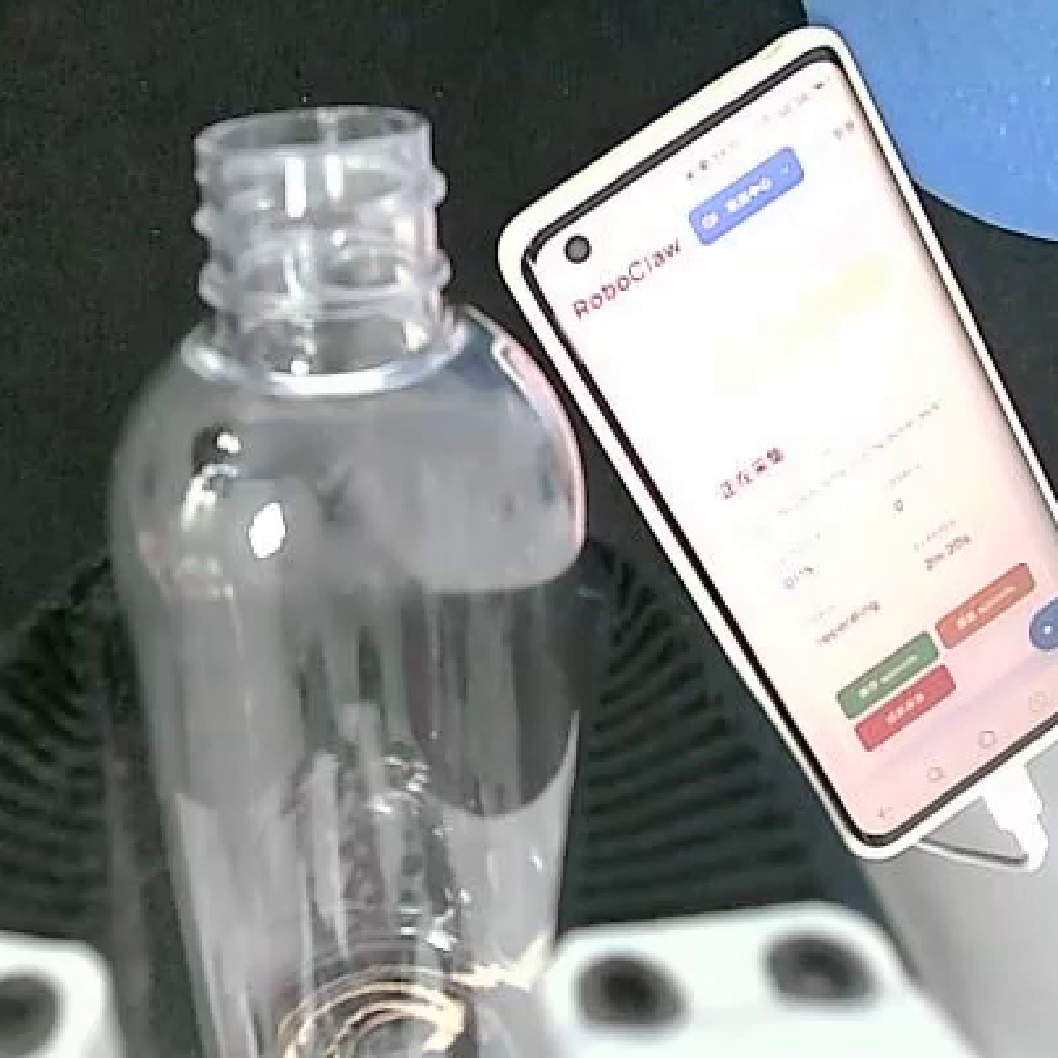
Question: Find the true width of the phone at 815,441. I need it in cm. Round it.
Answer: 7 cm

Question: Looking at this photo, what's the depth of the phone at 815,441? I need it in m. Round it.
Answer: 0.23 m

